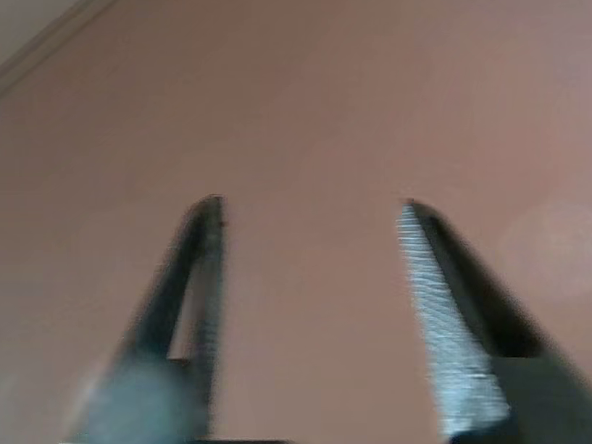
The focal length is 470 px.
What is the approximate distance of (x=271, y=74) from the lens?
95.1cm

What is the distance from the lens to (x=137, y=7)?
1.022 m

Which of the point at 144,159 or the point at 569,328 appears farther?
the point at 144,159

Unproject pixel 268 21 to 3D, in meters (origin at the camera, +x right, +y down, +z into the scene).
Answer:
(-0.058, -0.412, 0.964)

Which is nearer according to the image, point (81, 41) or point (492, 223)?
point (492, 223)

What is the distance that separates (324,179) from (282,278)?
0.686 feet

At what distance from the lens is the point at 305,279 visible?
895 mm

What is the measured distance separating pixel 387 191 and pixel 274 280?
0.898ft

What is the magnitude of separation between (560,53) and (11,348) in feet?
3.901

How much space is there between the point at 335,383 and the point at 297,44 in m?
0.669

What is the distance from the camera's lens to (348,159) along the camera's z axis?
90.6cm

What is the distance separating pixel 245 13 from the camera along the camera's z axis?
97.5 centimetres

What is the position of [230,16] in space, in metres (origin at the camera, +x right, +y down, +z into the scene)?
(-0.140, -0.432, 0.981)

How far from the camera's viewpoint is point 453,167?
872 mm

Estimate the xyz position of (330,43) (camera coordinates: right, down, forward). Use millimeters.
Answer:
(66, -354, 935)

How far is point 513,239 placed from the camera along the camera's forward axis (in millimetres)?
843

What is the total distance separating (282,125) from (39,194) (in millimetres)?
569

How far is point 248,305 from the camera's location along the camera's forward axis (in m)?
0.911

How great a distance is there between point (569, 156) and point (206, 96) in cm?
69.7

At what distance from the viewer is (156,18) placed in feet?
3.317
